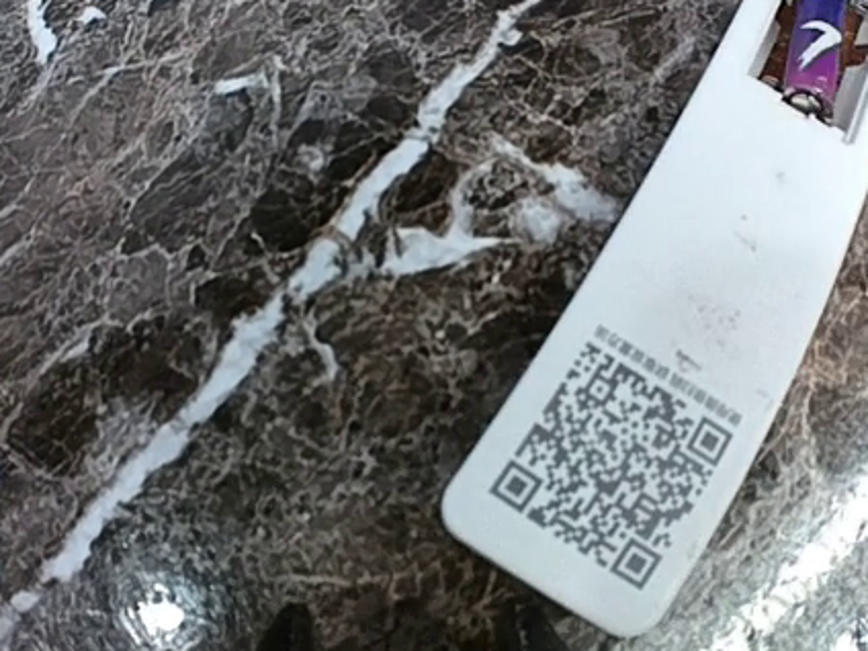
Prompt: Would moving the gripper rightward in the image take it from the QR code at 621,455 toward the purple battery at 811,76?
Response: Yes.

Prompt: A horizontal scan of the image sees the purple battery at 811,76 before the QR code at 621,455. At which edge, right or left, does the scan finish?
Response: Left.

